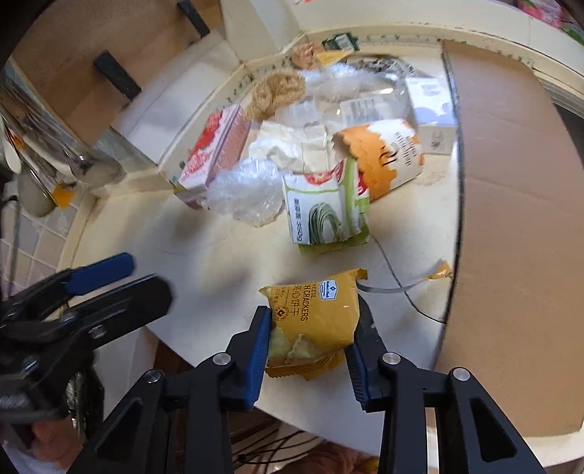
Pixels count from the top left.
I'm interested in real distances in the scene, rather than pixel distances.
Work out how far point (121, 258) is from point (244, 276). As the crow flies, point (121, 258) to point (244, 276) is 10.0 centimetres.
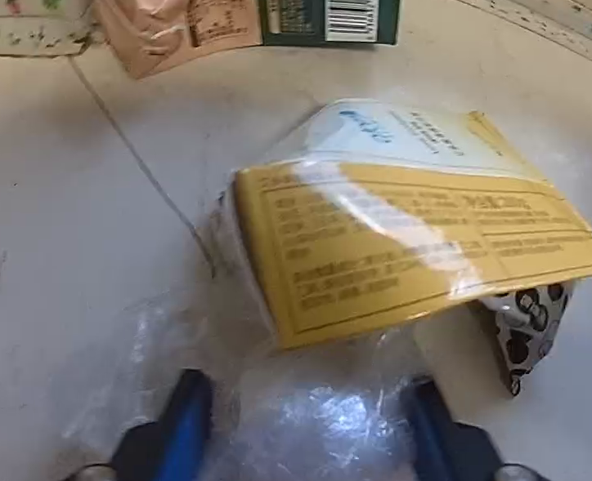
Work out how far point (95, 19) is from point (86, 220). As the crow flies, point (95, 19) to point (86, 220) is 8.4 centimetres.
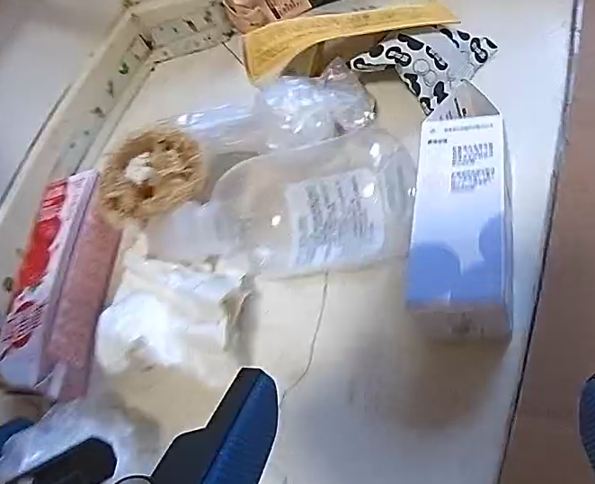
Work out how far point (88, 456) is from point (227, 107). As the crow flies, point (88, 456) to point (227, 107) is 17.9 centimetres.
